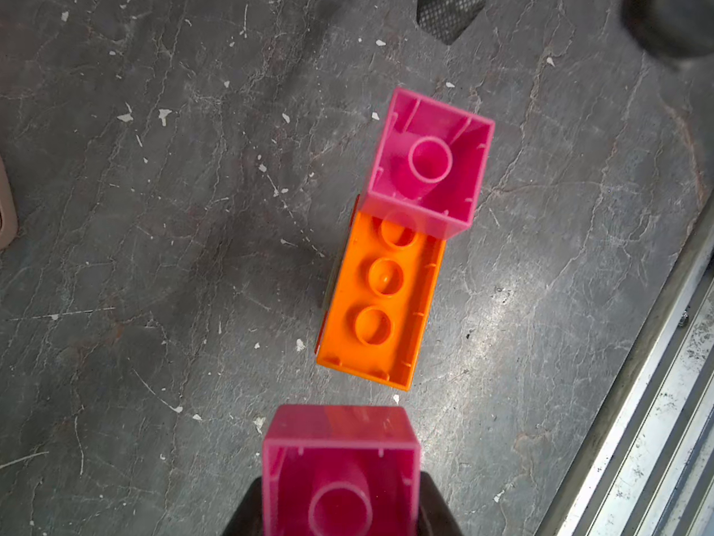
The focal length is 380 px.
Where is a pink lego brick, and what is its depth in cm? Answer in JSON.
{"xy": [339, 455], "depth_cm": 7.8}
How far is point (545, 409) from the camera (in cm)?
25.7
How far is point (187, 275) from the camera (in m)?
0.243
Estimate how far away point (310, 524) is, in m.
0.071
